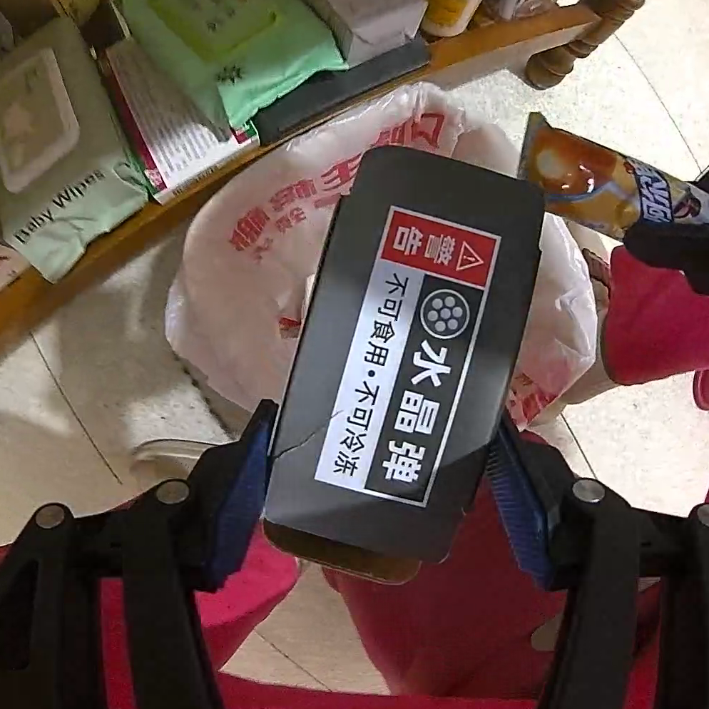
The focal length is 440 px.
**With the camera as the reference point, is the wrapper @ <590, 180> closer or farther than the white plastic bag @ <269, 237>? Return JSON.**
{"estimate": "closer"}

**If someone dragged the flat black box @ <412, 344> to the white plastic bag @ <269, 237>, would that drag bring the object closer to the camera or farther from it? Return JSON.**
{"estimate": "farther"}

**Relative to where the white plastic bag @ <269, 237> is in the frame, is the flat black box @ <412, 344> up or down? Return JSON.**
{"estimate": "down"}

